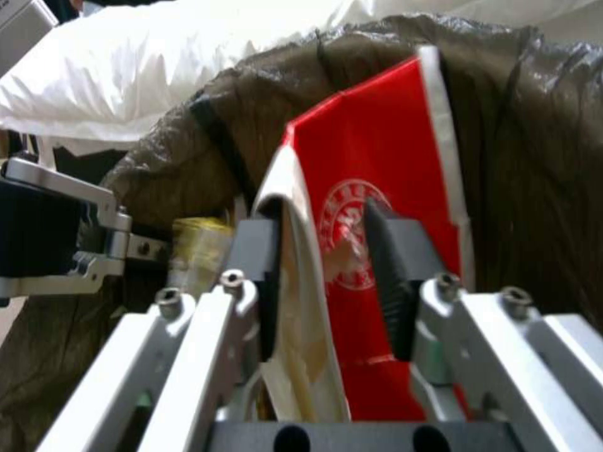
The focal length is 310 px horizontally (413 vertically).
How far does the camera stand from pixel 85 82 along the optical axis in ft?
2.22

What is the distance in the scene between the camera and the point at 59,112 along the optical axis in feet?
2.31

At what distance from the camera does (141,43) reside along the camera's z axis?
60.5 centimetres

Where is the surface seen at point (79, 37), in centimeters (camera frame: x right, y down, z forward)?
(-49.9, -31.7, 68.1)

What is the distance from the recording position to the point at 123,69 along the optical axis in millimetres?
633

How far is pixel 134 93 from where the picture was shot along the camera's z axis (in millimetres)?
629

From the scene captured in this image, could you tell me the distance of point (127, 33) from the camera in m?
0.62

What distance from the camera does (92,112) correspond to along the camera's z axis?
2.264ft

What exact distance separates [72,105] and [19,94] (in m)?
0.14

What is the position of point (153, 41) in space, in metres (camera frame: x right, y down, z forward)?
(-0.289, -0.270, 0.592)

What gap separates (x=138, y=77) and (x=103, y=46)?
0.400ft

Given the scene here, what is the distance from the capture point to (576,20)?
0.33 meters

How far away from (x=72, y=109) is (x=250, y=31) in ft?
1.61

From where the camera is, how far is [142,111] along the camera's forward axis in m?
0.63

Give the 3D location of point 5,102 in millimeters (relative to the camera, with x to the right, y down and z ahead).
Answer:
(-701, -220, 723)

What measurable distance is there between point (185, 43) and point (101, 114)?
0.28 meters
